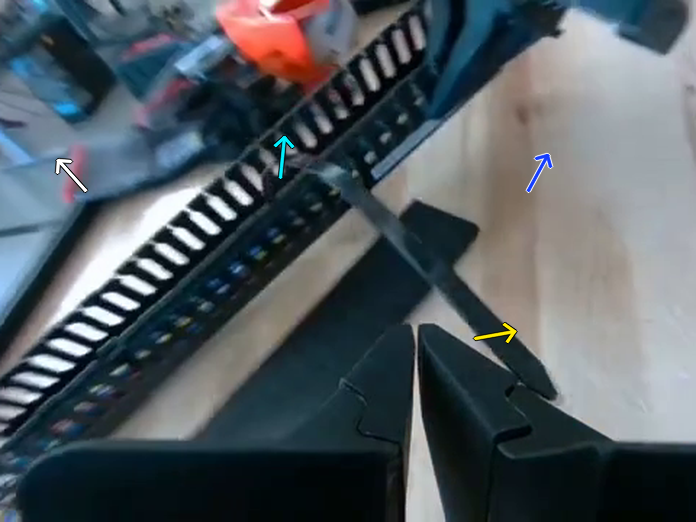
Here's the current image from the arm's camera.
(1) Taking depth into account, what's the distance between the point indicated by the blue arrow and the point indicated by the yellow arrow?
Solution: 5 in.
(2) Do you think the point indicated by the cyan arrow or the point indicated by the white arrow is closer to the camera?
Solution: The point indicated by the cyan arrow.
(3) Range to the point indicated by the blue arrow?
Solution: 11 in.
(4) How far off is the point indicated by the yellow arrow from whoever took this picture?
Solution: 9 in.
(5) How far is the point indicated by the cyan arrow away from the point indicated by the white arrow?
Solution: 138 in.
